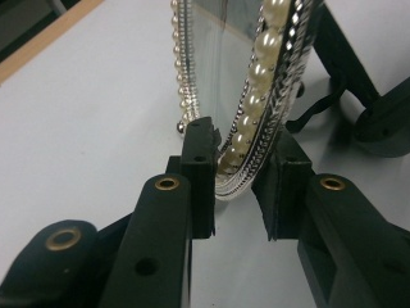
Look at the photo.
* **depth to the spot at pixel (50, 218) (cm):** 17.6
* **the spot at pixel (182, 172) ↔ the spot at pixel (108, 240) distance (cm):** 2.7
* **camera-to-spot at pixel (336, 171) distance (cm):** 14.7
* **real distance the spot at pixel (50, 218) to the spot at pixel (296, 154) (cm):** 16.1
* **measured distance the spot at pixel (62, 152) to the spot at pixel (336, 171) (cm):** 18.9
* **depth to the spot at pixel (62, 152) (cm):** 21.0
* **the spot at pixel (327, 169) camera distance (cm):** 14.9
